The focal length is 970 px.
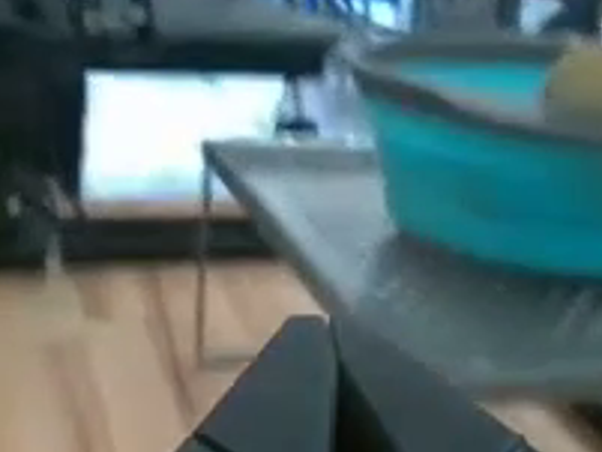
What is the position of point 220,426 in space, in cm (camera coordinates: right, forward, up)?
(-0.6, 7.7, -1.6)

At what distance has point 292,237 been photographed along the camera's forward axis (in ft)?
1.455

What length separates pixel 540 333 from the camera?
0.365 meters

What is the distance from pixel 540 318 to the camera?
0.377 metres

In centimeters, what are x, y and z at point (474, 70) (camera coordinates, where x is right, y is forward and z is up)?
(9.0, 51.0, 8.1)

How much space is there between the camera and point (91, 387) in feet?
1.976

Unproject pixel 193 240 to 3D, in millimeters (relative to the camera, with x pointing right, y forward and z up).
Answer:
(-92, 823, -12)

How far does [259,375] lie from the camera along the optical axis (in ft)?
0.289

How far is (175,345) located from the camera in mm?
672

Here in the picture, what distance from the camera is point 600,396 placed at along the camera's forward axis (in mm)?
344

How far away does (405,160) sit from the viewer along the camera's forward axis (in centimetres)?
41.1

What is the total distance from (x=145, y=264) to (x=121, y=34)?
0.749 feet

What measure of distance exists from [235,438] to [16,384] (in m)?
0.556

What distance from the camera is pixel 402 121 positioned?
0.396m

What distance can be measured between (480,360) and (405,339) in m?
0.027

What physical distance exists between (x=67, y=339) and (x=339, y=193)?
25.1cm
